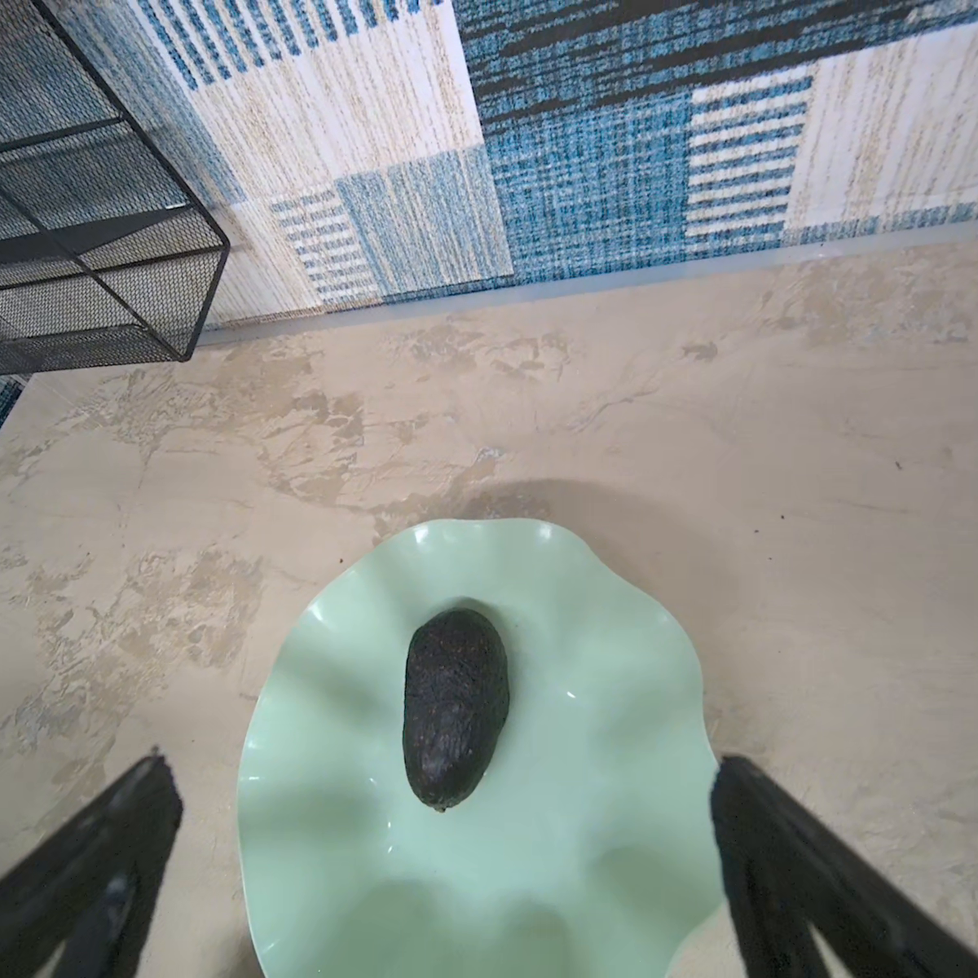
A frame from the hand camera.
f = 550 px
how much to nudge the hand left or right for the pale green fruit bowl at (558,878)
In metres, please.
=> About 0.06m right, I think.
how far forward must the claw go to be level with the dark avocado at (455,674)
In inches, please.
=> Around 6in forward.
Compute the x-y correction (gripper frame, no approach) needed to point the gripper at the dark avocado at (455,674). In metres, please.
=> It's 0.01m right and 0.12m down.
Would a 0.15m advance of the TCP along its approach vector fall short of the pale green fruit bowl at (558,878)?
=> nope
